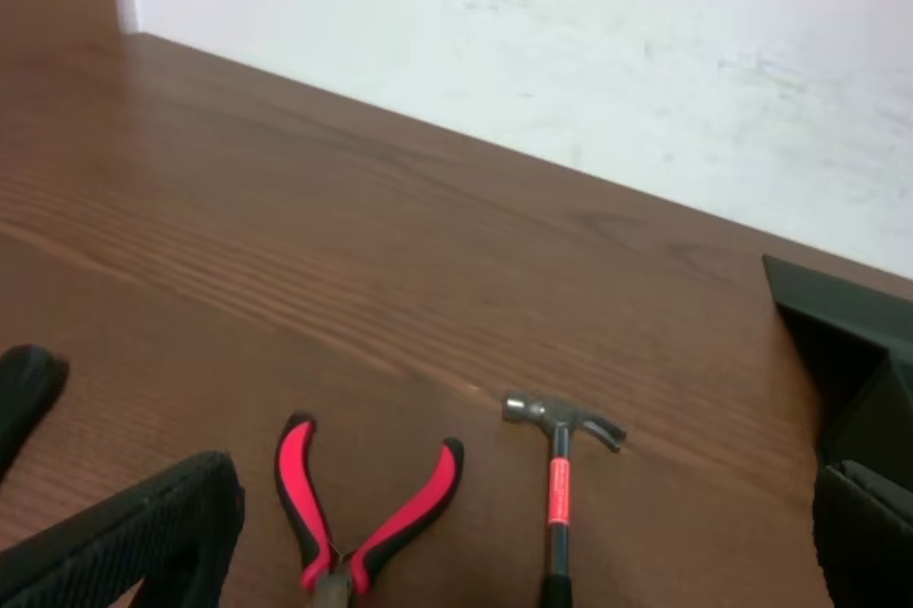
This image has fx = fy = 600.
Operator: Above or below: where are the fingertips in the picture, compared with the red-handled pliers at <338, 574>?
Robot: Above
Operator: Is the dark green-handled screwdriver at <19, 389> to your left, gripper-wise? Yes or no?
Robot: Yes
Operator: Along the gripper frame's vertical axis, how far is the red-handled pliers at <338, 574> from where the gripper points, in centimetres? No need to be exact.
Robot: Down: 13 cm
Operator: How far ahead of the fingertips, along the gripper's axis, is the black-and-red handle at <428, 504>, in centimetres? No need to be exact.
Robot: 12 cm
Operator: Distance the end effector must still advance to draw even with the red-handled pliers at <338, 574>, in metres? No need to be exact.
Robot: 0.08 m
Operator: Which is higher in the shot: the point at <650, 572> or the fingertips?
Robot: The fingertips
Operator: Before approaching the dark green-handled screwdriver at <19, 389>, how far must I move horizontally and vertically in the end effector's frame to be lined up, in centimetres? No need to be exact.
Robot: Left: 22 cm, down: 8 cm
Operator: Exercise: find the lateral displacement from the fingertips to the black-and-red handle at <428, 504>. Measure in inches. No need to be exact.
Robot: Left: 2 in
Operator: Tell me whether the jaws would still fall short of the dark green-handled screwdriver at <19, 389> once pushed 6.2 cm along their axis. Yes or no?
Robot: Yes
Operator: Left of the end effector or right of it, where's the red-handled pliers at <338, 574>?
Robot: Left
